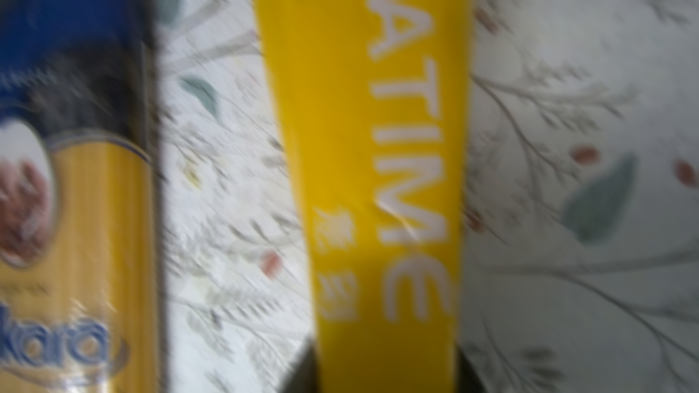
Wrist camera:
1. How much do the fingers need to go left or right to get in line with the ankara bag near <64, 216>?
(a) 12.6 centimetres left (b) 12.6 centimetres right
a
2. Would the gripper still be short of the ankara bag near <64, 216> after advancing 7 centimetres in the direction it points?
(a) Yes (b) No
b
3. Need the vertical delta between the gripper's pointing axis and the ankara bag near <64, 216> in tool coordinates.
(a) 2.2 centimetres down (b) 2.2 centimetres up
b
